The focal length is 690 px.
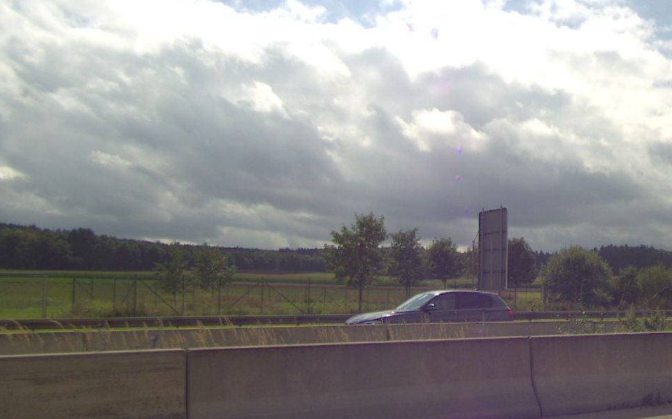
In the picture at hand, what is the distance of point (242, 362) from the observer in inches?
245

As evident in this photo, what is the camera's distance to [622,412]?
6643 mm

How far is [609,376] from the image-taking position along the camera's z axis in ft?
24.2

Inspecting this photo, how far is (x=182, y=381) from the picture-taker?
19.8 ft

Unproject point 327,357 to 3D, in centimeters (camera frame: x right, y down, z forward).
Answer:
(-7, 132, 642)

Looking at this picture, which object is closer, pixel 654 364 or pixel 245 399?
pixel 245 399

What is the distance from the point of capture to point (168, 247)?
1953 inches

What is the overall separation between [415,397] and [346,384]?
27.4 inches

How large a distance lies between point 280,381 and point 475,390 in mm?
1990

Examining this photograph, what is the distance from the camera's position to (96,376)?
19.1 ft

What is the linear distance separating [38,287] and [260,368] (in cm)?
2922

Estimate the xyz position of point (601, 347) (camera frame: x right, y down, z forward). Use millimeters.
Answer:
(3054, 1526, 7511)

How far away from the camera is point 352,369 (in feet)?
21.4

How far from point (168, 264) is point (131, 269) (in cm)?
1497

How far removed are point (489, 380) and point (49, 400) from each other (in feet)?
12.9

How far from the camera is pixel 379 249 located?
56639 mm

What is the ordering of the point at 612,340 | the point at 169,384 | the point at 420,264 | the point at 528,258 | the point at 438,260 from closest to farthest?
the point at 169,384 → the point at 612,340 → the point at 420,264 → the point at 438,260 → the point at 528,258

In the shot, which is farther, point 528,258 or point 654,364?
point 528,258

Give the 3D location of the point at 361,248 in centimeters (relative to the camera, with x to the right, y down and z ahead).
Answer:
(214, 303, 5613)

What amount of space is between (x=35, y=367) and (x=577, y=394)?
5143 mm

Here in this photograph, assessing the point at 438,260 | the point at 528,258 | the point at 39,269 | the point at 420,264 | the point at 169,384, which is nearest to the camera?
the point at 169,384

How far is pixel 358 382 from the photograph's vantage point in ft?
21.3
